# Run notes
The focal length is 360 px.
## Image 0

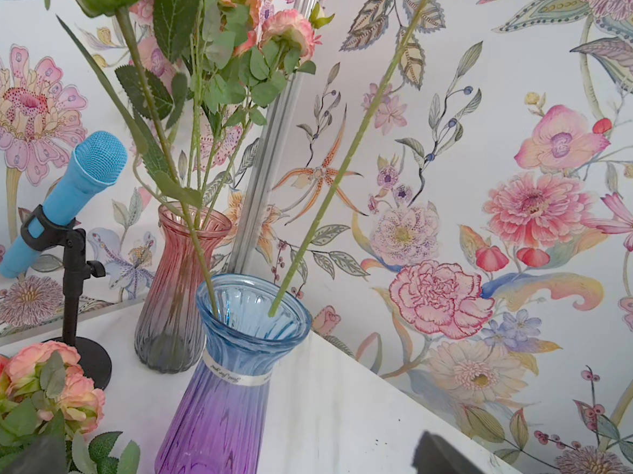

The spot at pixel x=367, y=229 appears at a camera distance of 743 millimetres.
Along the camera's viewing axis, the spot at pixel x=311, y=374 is 613 millimetres out.
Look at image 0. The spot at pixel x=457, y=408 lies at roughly 702 millimetres from the camera.
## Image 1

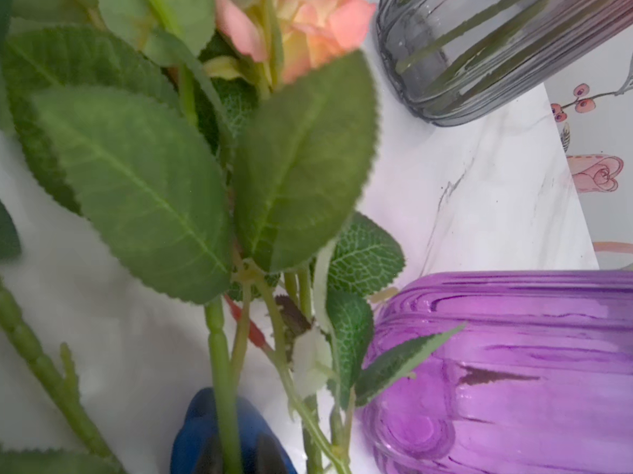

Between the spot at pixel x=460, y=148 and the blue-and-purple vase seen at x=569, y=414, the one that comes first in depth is the blue-and-purple vase seen at x=569, y=414.
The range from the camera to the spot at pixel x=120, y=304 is 102 millimetres.
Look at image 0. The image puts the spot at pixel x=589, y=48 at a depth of 581 millimetres.
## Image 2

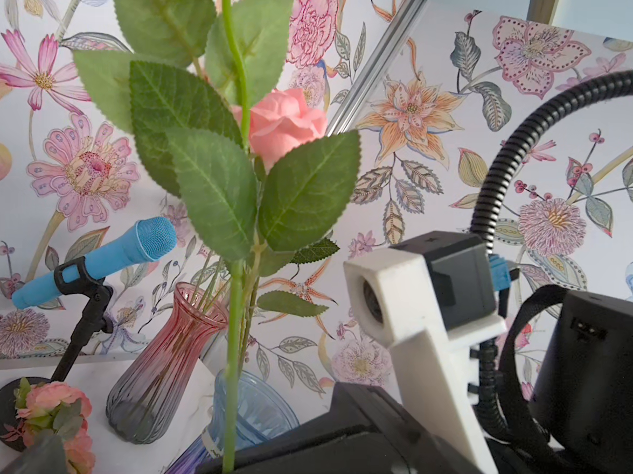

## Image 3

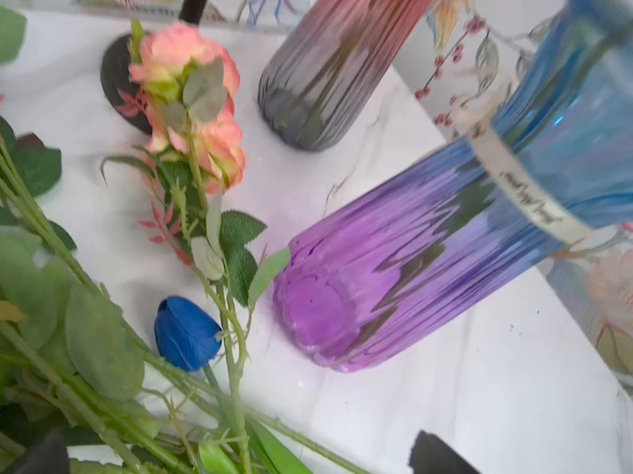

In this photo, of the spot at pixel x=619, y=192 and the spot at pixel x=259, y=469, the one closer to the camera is the spot at pixel x=619, y=192.
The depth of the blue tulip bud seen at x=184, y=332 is 189 millimetres.
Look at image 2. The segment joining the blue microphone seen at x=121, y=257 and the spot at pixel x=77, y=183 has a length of 140 millimetres.
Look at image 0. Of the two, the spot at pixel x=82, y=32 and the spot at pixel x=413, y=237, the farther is the spot at pixel x=413, y=237.
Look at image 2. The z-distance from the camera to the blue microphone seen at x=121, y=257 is 384 millimetres.
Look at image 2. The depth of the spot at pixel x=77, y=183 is 435 millimetres.
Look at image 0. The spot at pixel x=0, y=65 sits 340 millimetres from the camera.
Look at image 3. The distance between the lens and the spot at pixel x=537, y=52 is 164 millimetres.
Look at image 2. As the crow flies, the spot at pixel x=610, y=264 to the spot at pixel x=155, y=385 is 742 millimetres.
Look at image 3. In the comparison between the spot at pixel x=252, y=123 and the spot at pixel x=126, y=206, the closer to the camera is the spot at pixel x=126, y=206.
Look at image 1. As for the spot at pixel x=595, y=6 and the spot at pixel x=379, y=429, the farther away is the spot at pixel x=595, y=6.
